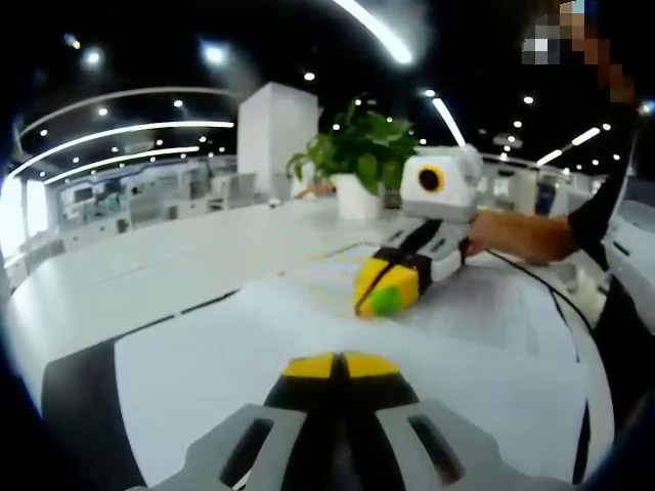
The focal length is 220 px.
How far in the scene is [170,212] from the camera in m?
1.973

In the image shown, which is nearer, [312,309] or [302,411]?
[302,411]

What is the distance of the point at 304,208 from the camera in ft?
2.845

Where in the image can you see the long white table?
(154, 256)

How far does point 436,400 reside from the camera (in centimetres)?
9.1

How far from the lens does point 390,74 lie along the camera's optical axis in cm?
256.1

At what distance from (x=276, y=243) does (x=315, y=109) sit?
3.818 meters

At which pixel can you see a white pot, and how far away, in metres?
[356,198], 0.615 metres

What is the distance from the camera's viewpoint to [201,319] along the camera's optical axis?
0.535 ft

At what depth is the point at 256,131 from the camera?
9.609ft

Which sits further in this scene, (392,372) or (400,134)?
(400,134)

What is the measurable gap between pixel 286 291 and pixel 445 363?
165 mm

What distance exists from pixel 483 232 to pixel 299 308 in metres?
0.231

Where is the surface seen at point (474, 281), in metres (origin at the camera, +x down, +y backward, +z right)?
(0.037, -0.228, 0.173)

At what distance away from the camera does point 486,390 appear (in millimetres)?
88

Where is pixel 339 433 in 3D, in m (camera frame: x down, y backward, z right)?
(0.089, -0.080, 0.002)

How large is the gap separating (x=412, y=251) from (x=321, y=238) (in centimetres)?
24.8

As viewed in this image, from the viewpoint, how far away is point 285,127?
2939 mm

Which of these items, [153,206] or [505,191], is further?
[505,191]
